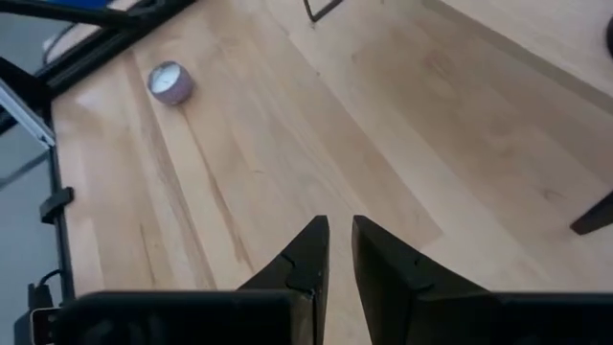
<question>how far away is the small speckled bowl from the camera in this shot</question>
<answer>~0.449 metres</answer>
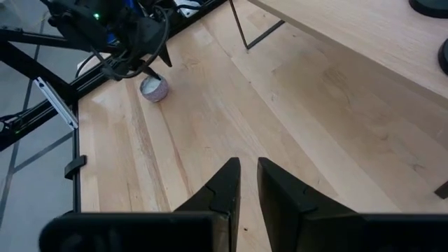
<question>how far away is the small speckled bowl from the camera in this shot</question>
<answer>~0.496 metres</answer>
